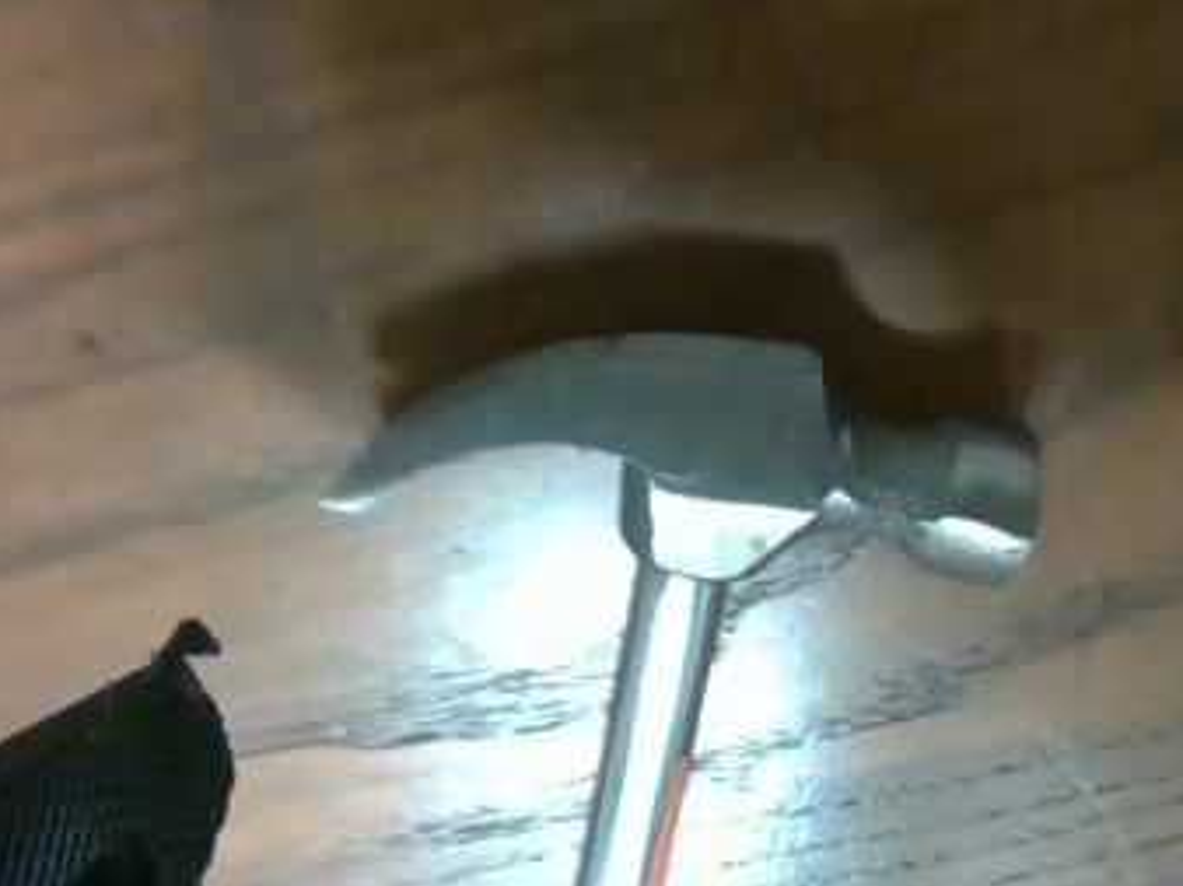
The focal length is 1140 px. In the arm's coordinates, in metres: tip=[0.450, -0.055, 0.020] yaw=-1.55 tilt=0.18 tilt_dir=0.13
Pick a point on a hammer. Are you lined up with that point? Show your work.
Hammer: pixel (771, 467)
Spot straight below the gripper: (762, 585)
Error right in the picture ≈ 0.001 m
Error up in the picture ≈ 0.019 m
Picture right, in the arm's axes = (cos(yaw), sin(yaw)) = (cos(-1.55), sin(-1.55)) = (0.021, -1.000)
Picture up, in the arm's axes = (-sin(yaw), cos(yaw)) = (1.000, 0.021)
Move = error right · picture right + error up · picture up = 0.001 · (0.021, -1.000) + 0.019 · (1.000, 0.021) = (0.019, -0.001) m
New position = tip + move = (0.450, -0.055) + (0.019, -0.001) = (0.469, -0.056) m
Distance to move = √(0.019² + (-0.001)²) = 0.019 m
Lined up (within 0.02 m)? 0.019 < 0.02, so yes
